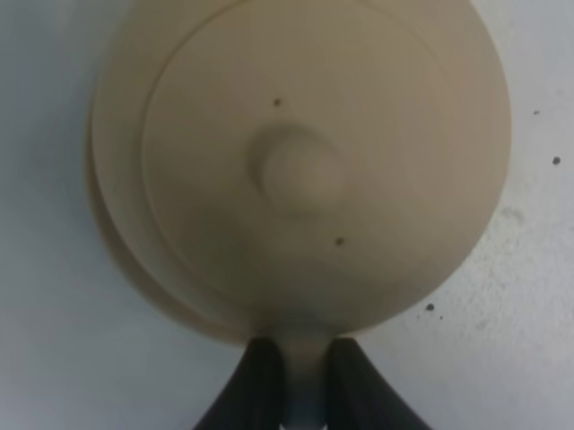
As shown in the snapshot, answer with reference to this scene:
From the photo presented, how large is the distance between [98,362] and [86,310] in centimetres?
1.8

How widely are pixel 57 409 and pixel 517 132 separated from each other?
0.167 meters

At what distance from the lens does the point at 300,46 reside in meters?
0.117

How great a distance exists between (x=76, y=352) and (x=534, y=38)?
16.4 cm

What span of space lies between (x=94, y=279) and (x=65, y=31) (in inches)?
2.83

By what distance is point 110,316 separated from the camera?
0.563 feet

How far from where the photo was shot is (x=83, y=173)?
159 mm

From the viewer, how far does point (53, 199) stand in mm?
161

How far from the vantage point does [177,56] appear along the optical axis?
12.1 centimetres

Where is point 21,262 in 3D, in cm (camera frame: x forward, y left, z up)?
(16.6, 8.0, -1.5)

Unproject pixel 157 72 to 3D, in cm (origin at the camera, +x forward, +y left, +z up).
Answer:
(12.2, 2.8, 3.1)

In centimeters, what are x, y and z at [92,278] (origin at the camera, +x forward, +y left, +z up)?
(16.8, 5.9, -2.0)

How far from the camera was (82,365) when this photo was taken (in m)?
0.176

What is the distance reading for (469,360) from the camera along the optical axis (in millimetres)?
177

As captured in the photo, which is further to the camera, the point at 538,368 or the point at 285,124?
the point at 538,368

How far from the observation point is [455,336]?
6.86 inches

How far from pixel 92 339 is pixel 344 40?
120mm

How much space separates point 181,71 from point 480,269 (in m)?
0.107

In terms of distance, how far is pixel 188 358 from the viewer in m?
0.176

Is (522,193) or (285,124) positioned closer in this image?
(285,124)
